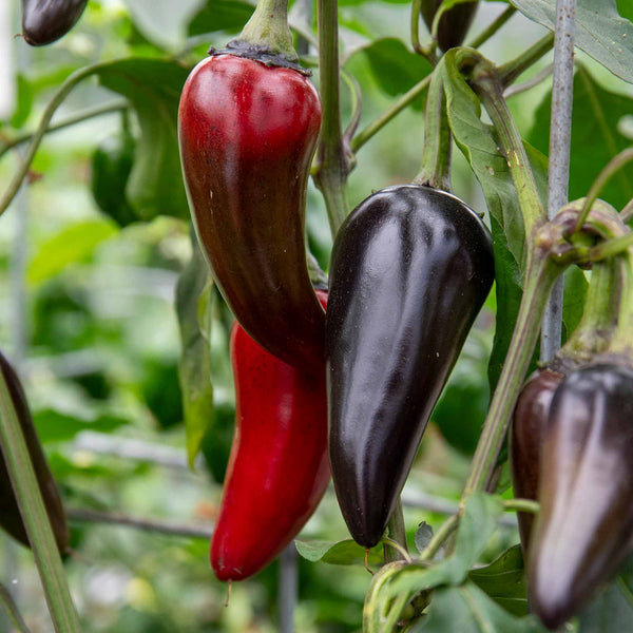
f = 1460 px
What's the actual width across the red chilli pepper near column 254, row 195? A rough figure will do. ~0.03 m
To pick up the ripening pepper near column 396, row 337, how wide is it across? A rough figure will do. ~0.03 m
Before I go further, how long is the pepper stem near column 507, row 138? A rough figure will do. ~0.05 m
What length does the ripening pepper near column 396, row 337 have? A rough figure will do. ~0.09 m
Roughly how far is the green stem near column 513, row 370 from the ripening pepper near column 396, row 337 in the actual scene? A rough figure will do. ~0.03 m
